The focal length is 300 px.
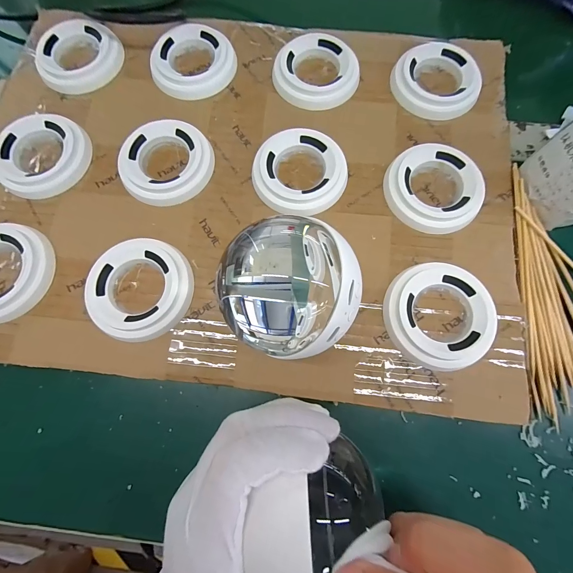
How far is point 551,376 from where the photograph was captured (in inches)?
7.98

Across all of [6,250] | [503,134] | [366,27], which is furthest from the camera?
[366,27]

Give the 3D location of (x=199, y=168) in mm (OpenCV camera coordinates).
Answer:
(-66, -90, 230)

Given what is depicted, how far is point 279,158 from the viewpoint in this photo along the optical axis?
9.26 inches

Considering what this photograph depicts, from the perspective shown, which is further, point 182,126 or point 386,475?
point 182,126

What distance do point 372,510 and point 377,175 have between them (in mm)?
217

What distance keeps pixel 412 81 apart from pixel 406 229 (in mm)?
129

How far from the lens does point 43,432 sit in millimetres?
198

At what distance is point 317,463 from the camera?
0.13 meters

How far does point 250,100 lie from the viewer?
0.26 meters

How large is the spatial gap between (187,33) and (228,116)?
0.09 m

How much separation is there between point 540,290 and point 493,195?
77 millimetres

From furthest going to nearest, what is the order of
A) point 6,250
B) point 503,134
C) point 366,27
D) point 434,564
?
point 366,27 > point 503,134 > point 6,250 > point 434,564

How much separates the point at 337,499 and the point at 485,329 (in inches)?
5.40

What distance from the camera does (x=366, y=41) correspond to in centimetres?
26.4

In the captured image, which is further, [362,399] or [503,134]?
[503,134]

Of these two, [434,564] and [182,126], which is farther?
[182,126]

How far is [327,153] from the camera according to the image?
9.06 inches

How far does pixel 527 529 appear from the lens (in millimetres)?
182

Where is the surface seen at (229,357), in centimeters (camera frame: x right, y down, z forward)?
(-3.8, 4.7, 20.1)

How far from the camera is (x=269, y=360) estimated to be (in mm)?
195

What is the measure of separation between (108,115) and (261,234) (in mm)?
212

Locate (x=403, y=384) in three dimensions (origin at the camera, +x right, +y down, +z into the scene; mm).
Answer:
(76, 64, 195)
